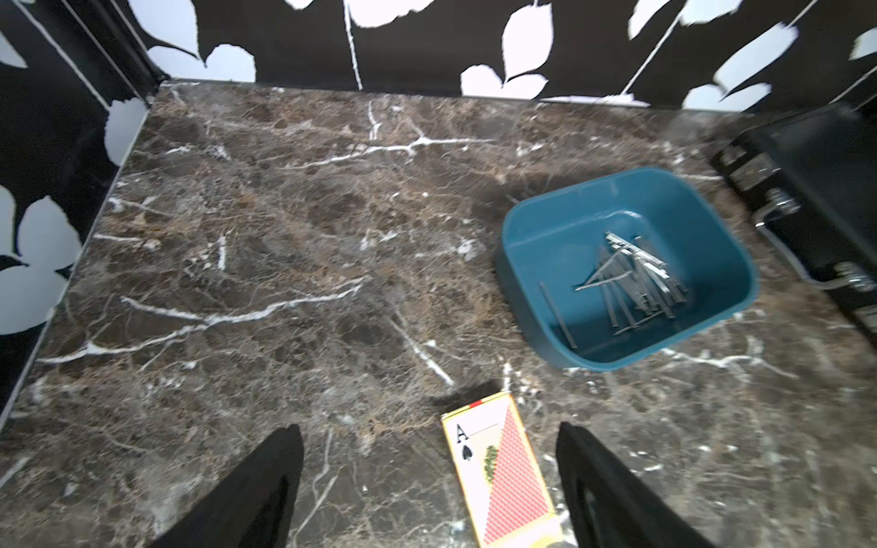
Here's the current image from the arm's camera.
jaw alignment to the playing card located at [498, 469] (millimeters; count right and up as positive):
[55, -164]
tool tip to the playing card located at [498, 469] along axis (millimeters):
91
fingertips → the blue box located at [509, 284] (millimeters):
222
